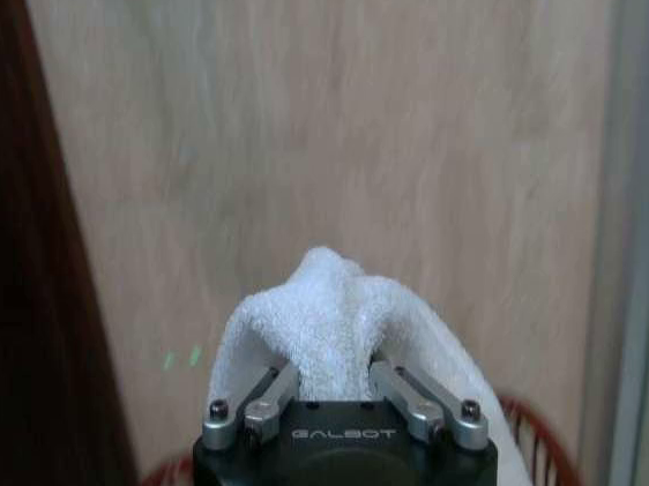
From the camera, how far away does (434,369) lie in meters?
0.184

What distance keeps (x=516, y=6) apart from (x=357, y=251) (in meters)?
0.217

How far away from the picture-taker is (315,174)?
352 mm

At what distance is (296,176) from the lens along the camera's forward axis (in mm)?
352

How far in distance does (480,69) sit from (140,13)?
30.3 centimetres

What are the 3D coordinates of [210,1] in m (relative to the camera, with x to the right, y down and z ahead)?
(-0.098, -0.155, 0.314)

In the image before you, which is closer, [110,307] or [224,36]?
[224,36]

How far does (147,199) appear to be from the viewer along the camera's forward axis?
0.345 meters

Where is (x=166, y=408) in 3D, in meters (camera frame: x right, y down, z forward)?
(-0.169, 0.133, 0.393)

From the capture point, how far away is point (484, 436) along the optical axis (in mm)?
126

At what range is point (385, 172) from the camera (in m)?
0.357

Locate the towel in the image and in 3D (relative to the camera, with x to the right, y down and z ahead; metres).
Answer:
(337, 311), at (0.006, 0.025, 0.183)

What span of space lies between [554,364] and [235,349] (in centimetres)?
37.2

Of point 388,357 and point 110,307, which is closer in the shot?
point 388,357

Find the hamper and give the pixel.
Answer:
(539, 436)

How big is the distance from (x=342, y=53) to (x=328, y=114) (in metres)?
0.042

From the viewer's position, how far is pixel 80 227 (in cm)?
34.7

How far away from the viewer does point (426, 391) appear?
0.484 ft

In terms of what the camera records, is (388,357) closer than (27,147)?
Yes
